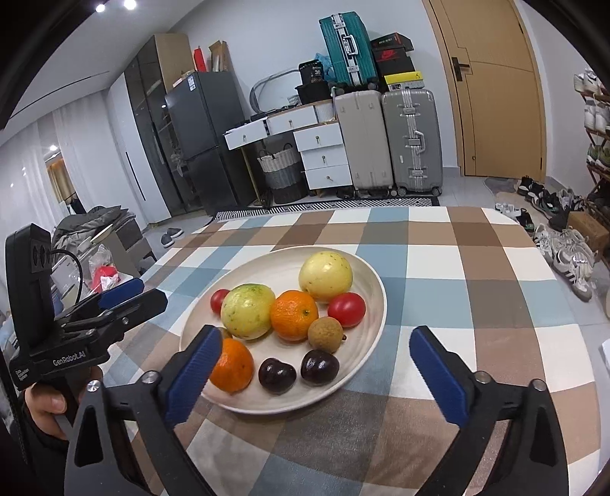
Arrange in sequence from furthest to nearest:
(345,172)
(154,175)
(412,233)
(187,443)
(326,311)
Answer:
(154,175) → (345,172) → (412,233) → (326,311) → (187,443)

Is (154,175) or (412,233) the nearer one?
(412,233)

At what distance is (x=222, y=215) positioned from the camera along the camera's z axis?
234.2 centimetres

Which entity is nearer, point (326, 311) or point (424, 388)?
point (424, 388)

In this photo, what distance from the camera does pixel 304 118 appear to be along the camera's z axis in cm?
157.2

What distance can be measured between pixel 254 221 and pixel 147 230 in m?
3.70

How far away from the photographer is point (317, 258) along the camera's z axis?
226mm

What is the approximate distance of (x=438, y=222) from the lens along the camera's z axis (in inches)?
13.16

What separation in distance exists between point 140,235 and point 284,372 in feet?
7.08

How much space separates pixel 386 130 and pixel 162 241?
243.8 cm

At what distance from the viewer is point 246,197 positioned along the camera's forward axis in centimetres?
231.1

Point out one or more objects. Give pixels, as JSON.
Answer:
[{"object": "cream plate", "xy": [366, 343]}]

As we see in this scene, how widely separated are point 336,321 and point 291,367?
0.05 m

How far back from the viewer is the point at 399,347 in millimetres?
184

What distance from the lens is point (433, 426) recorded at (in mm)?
120

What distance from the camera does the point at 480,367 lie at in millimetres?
142

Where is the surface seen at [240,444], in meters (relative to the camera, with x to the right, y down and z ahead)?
(-0.060, 0.142, 0.137)

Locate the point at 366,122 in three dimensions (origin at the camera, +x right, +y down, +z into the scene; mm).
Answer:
(363, -1027, 1446)
